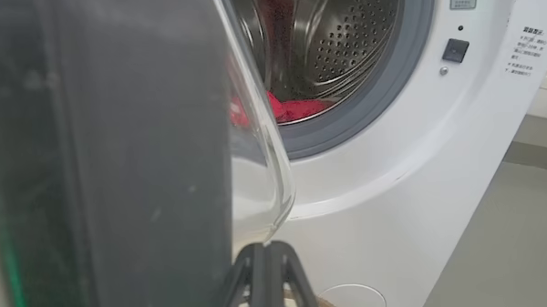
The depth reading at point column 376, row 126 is 53cm.
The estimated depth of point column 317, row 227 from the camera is 58cm.
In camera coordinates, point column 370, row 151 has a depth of 54cm.
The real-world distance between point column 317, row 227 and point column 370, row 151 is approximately 12cm.
